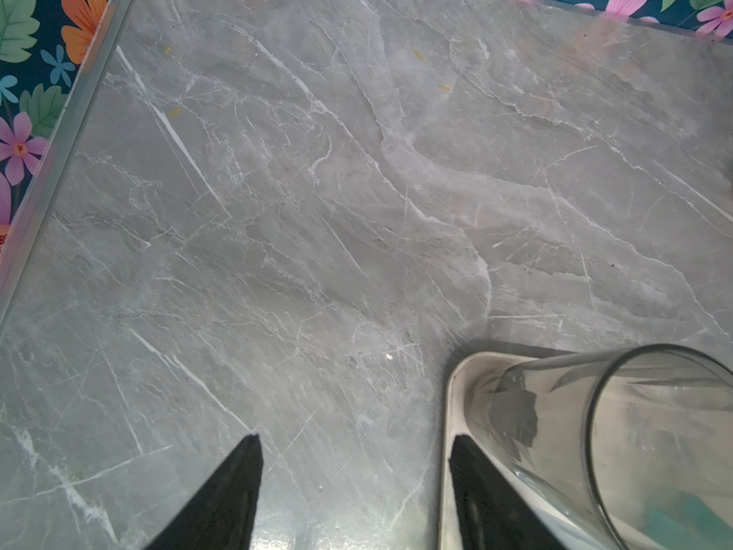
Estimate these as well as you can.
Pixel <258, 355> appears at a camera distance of 0.25 meters.
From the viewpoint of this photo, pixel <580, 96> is 0.34 meters away.
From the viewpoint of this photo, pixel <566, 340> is 0.28 meters away.
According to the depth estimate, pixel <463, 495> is 0.08 meters from the camera.
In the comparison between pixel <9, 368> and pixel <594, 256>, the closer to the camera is pixel <9, 368>.
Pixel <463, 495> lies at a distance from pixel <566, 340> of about 0.24 meters.
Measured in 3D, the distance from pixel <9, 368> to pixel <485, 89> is 0.48 meters.
